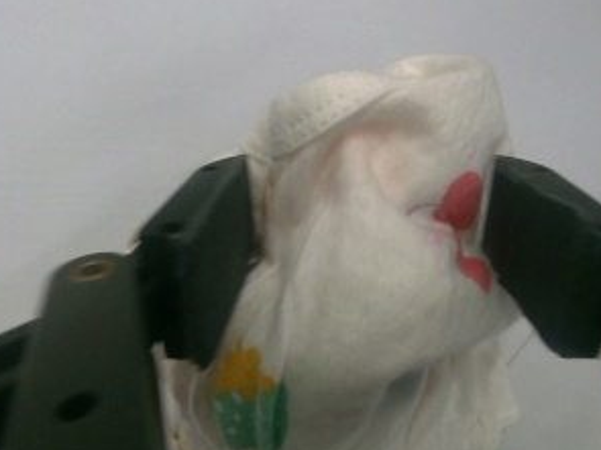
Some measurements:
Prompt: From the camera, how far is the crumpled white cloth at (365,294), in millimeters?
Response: Approximately 88 millimeters

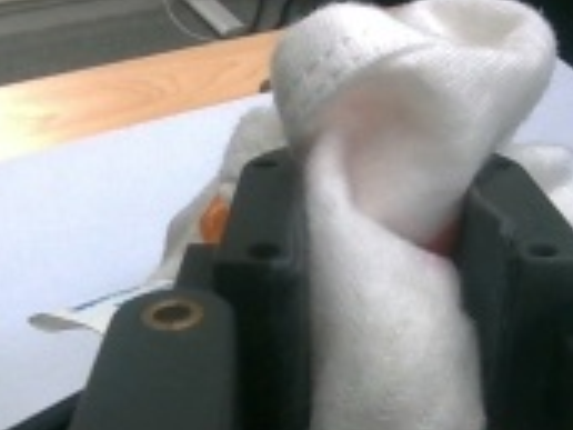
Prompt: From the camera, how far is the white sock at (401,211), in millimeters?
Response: Approximately 101 millimeters

